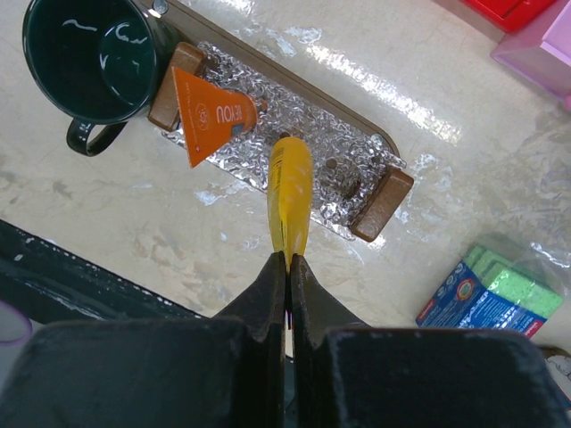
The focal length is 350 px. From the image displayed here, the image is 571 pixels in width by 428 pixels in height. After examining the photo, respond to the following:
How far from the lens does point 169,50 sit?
0.246 metres

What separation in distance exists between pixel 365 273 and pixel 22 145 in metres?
0.393

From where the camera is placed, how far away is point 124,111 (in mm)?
294

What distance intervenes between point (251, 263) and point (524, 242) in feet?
0.939

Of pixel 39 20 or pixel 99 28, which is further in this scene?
pixel 99 28

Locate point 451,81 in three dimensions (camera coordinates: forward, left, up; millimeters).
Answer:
(325, -148, 129)

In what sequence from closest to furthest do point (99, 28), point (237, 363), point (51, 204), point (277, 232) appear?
1. point (237, 363)
2. point (277, 232)
3. point (99, 28)
4. point (51, 204)

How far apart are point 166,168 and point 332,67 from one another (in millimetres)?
196

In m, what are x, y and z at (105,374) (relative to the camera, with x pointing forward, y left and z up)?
(0.031, 0.017, -0.014)

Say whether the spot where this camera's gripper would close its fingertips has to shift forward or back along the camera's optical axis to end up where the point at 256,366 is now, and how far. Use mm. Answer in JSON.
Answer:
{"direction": "back", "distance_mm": 104}

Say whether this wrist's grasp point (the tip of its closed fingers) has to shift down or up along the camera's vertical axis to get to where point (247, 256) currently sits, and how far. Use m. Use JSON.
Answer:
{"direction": "down", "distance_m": 0.024}

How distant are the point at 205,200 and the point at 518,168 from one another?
32.3 centimetres

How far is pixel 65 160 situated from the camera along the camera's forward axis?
0.369 metres

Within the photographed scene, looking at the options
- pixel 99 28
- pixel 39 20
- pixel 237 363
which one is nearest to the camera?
pixel 237 363

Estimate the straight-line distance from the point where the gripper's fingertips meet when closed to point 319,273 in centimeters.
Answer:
25.7

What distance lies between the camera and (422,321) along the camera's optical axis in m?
0.395

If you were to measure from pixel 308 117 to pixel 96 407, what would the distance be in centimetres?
24.1

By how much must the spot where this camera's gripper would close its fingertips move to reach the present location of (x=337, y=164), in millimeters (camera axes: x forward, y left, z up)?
(114, -35, 59)

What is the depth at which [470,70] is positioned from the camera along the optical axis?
0.321m

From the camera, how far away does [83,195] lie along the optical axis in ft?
1.252

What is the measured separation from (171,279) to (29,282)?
17.3 centimetres

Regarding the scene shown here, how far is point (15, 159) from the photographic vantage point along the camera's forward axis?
0.371 m

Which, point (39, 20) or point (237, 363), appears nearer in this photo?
point (237, 363)

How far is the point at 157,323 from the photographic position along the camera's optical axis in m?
0.035

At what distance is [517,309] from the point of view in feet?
1.081

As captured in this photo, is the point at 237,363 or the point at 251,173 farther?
the point at 251,173

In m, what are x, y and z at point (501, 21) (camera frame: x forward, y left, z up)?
(0.280, -0.169, 0.160)
